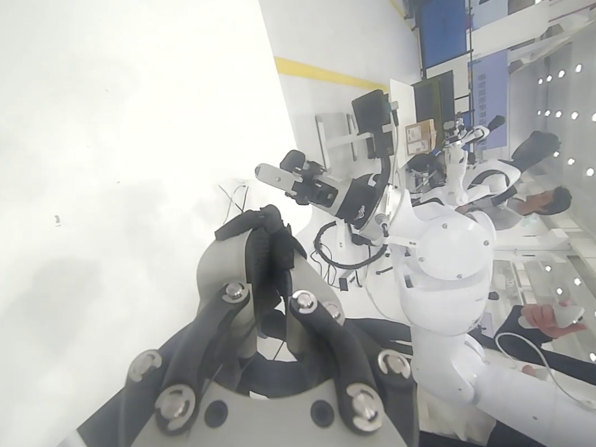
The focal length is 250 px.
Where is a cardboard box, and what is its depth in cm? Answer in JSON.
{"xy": [420, 136], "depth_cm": 196.5}
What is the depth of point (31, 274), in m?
0.247
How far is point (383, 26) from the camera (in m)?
3.683
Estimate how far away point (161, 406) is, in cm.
6.1
